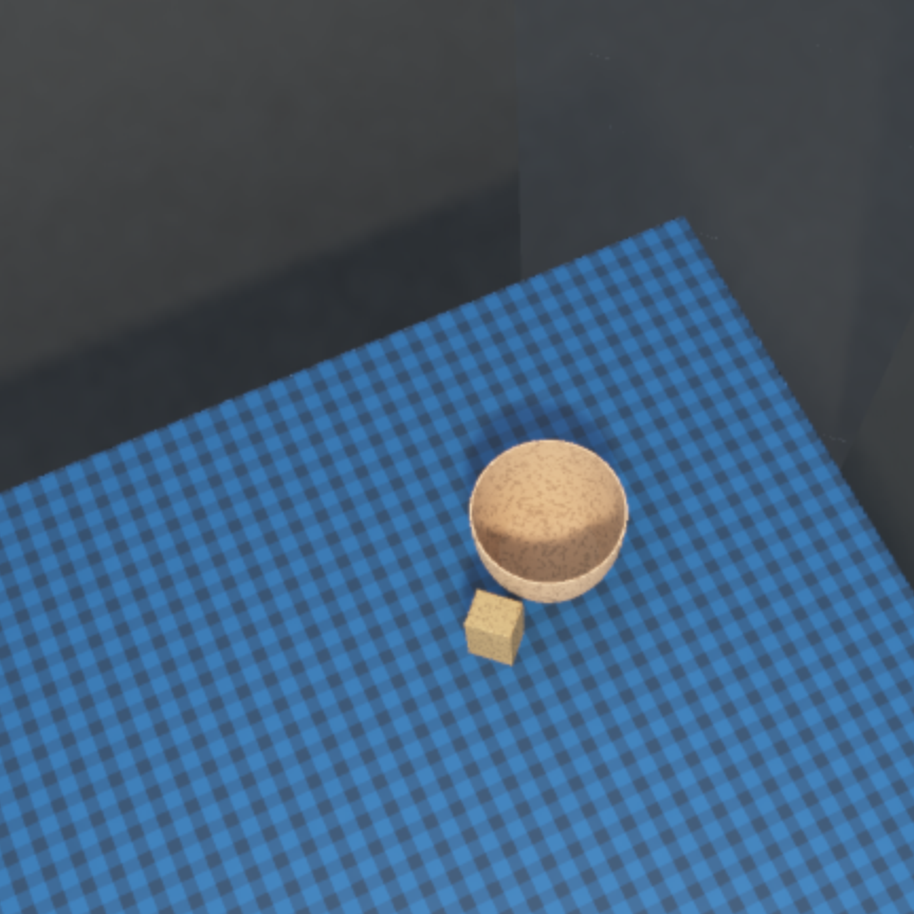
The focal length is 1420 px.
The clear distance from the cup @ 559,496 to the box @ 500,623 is 0.9 cm.
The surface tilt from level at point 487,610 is 0 deg.
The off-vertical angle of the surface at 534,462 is 6 deg.
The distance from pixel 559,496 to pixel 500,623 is 11.8 cm.
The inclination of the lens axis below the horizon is 64 deg.
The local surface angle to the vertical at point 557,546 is 90 deg.
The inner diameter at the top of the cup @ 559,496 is 9.3 cm.
